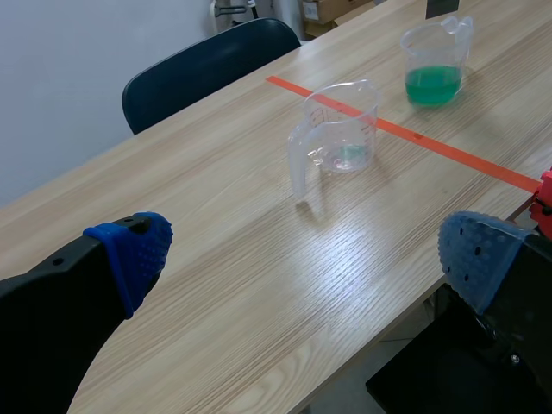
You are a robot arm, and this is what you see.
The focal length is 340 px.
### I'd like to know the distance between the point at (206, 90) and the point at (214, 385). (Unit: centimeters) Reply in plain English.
The segment joining the point at (206, 90) and the point at (214, 385) has a length of 62.7 centimeters.

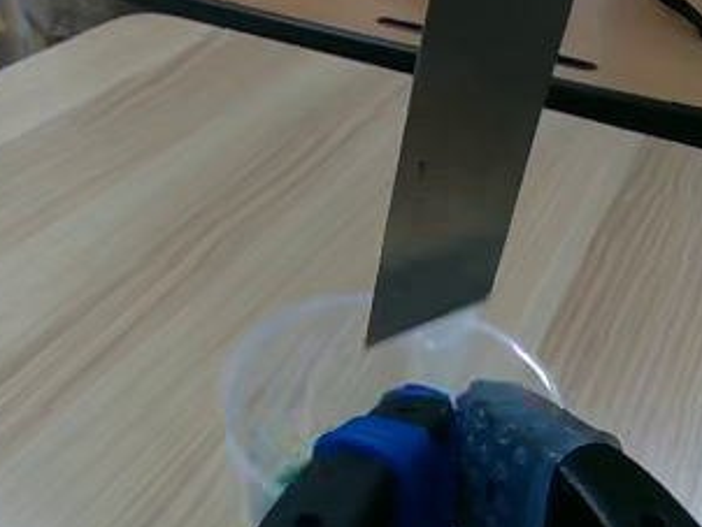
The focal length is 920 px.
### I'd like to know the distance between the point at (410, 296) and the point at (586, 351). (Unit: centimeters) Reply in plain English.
The segment joining the point at (410, 296) and the point at (586, 351) has a length of 21.2 centimeters.

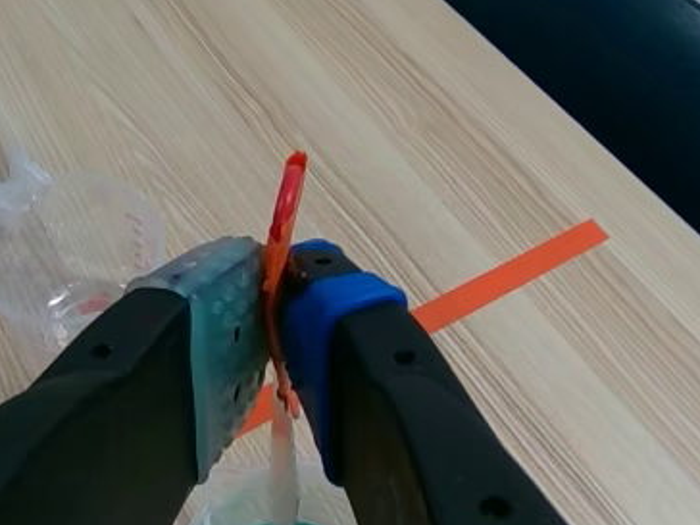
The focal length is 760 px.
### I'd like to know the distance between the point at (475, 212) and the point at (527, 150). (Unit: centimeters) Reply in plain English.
The segment joining the point at (475, 212) and the point at (527, 150) has a length of 8.0 centimeters.

